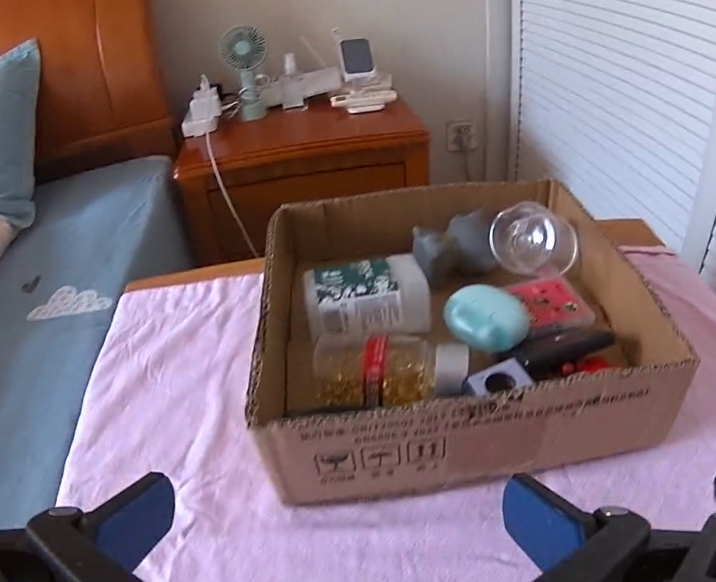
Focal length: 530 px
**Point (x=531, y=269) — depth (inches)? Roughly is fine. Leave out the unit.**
15

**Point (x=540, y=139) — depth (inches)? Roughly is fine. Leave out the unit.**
47

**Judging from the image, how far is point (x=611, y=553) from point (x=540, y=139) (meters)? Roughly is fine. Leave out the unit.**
1.26

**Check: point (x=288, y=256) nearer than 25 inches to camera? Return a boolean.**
True

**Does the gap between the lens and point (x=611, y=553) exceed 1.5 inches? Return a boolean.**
True

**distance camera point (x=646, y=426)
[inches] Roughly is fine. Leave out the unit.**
11

